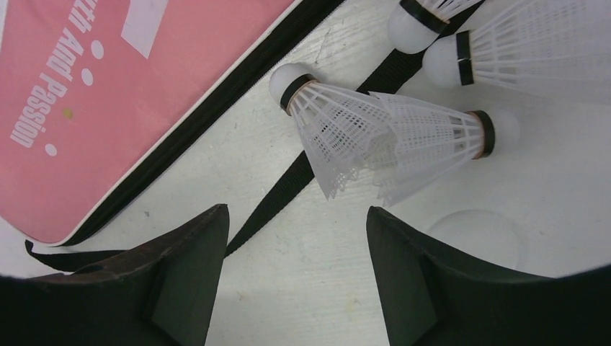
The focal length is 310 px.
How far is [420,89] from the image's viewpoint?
0.591 ft

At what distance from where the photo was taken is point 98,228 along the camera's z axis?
0.27 m

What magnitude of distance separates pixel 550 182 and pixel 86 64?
1.004 ft

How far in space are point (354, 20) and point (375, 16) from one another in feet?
0.04

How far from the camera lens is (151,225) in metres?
0.27

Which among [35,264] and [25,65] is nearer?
[25,65]

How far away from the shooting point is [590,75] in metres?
0.12

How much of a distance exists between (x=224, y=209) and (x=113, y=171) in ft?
0.49

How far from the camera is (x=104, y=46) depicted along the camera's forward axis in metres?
0.20

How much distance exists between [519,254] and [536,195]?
0.138ft

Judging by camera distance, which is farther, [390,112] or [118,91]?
[118,91]

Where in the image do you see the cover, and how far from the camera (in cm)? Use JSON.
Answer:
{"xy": [94, 94], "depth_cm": 21.9}

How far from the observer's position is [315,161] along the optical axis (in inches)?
6.52

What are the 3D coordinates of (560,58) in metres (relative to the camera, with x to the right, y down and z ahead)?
(0.104, -0.046, 0.125)

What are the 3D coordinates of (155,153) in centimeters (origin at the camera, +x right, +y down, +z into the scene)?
(-10.8, -1.4, 22.8)

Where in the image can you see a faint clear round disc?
(475, 238)

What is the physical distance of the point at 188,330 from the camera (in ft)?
0.31

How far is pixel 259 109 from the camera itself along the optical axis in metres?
0.21

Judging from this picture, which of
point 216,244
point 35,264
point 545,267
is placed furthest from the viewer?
point 35,264
